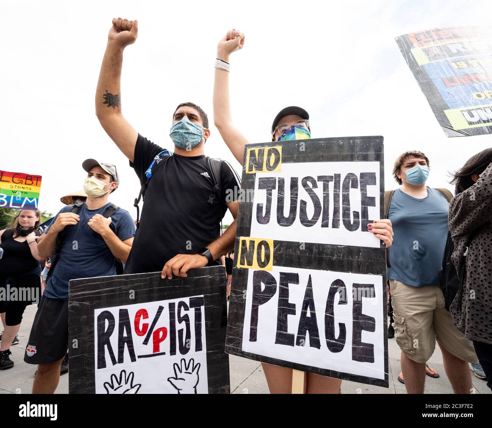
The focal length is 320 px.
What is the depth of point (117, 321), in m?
1.040
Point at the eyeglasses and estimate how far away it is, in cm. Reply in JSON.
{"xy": [288, 126], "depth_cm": 129.6}
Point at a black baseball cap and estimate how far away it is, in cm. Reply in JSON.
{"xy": [288, 113], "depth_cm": 131.3}
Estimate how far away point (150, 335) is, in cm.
105.4
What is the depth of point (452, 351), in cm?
142.0
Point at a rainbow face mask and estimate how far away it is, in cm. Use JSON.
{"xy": [295, 134], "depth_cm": 126.6}
